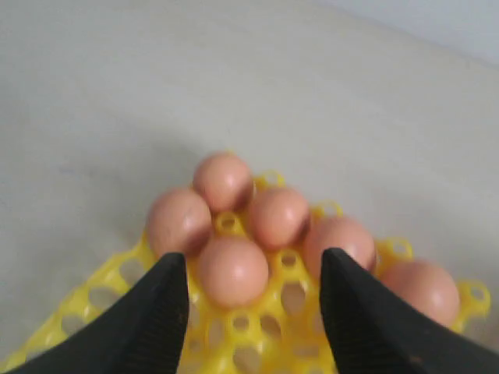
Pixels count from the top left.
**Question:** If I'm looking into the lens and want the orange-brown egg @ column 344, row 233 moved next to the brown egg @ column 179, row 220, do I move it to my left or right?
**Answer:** right

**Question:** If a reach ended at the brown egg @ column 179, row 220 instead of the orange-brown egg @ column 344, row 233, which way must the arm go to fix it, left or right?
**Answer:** right

